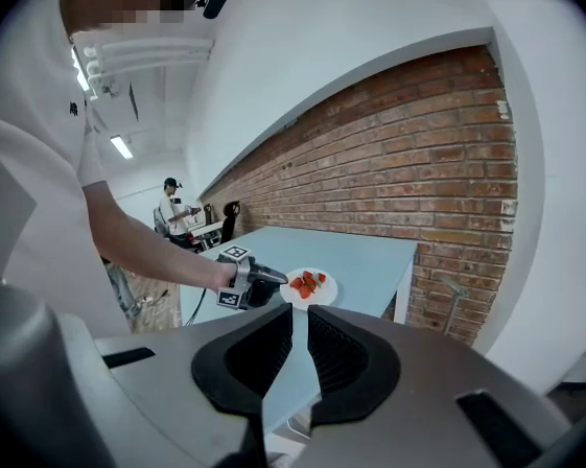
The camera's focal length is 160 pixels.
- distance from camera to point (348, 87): 0.477 metres
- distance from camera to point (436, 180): 0.400 metres
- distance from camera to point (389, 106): 0.410 metres
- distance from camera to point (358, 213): 0.689 metres
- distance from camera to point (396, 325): 0.070 metres
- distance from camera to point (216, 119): 1.218 metres
